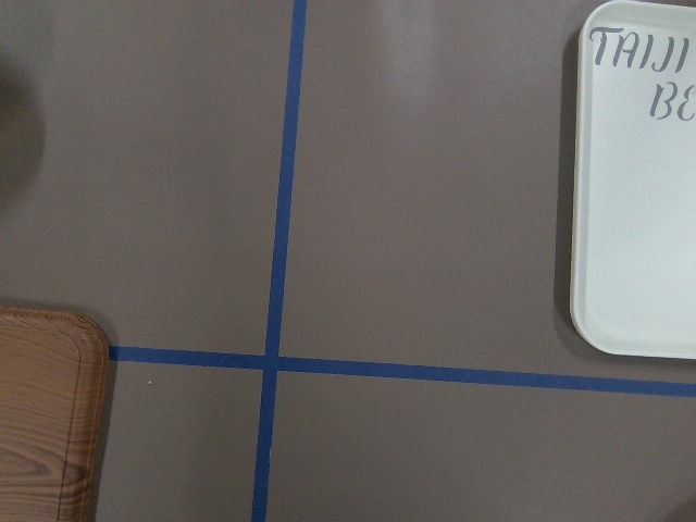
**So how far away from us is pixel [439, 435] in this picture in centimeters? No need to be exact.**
36

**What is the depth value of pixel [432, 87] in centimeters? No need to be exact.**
38

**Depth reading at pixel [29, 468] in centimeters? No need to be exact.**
33

